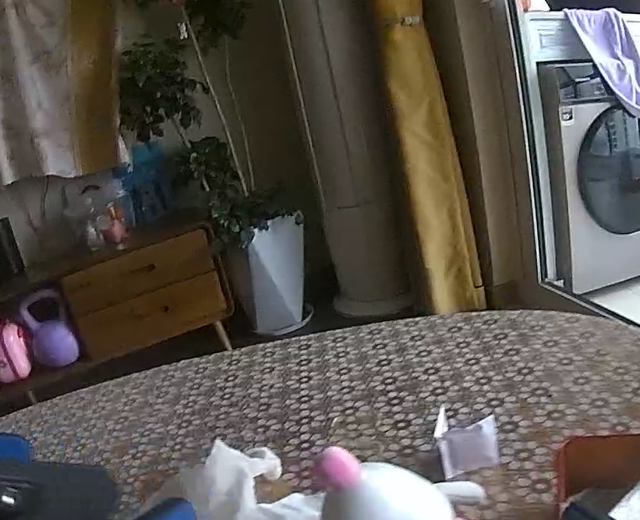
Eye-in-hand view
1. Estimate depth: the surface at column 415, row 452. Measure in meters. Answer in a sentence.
Looking through the camera, the surface at column 415, row 452 is about 0.483 meters away.
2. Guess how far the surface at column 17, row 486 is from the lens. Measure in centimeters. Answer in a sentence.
The surface at column 17, row 486 appears at a camera distance of 14.0 centimeters.
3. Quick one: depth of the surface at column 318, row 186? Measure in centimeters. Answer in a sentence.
The z-distance from the camera to the surface at column 318, row 186 is 189.3 centimeters.
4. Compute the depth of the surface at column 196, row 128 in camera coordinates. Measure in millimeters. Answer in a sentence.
From the lens, the surface at column 196, row 128 is about 1863 millimeters away.
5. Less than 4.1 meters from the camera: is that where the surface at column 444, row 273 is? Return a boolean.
True
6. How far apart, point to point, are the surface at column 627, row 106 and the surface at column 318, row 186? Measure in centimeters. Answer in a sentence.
The 3D distance between the surface at column 627, row 106 and the surface at column 318, row 186 comes to 103.0 centimeters.
